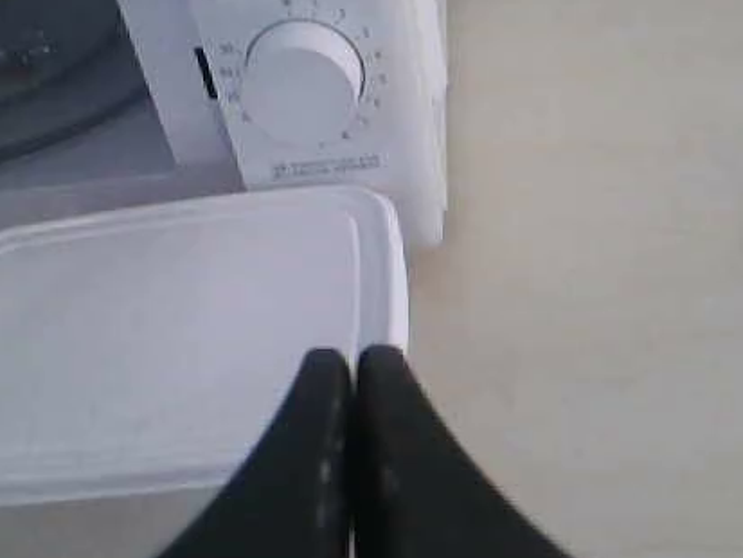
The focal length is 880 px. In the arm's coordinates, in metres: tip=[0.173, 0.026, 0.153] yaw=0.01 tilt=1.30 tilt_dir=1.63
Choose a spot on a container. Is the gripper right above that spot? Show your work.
Container: pixel (126, 353)
Going straight down, the gripper lands: below the picture
Gap right in the picture ~ -0.101 m
Gap up in the picture ~ 0.136 m
Picture right, in the arm's axes = (cos(yaw), sin(yaw)) = (cos(0.01), sin(0.01)) = (1.000, 0.010)
Picture up, in the arm's axes = (-sin(yaw), cos(yaw)) = (-0.010, 1.000)
Move = gap right * picture right + gap up * picture up = -0.101 * (1.000, 0.010) + 0.136 * (-0.010, 1.000) = (-0.102, 0.135) m
New position = tip + move = (0.173, 0.026) + (-0.102, 0.135) = (0.071, 0.161) m
Distance to move = sqrt((-0.102)**2 + 0.135**2) = 0.169 m
Lined up (within 0.02 m)? 0.169 >= 0.02, so no
